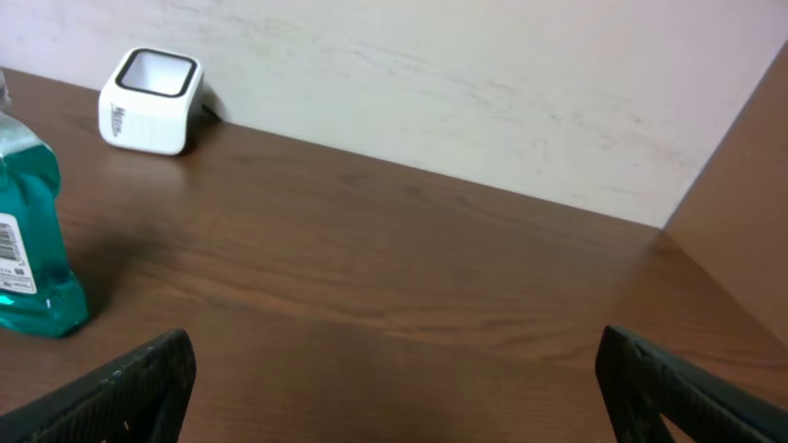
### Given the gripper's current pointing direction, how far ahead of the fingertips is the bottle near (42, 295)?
0.112 m along the approach axis.

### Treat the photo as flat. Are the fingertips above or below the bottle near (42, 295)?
In the photo, the fingertips are below the bottle near (42, 295).

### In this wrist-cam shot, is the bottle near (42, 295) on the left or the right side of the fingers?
Easy: left.

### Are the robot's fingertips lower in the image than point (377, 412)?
No.

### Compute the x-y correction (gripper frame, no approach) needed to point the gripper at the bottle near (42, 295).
Go 0.197 m left and 0.061 m down.

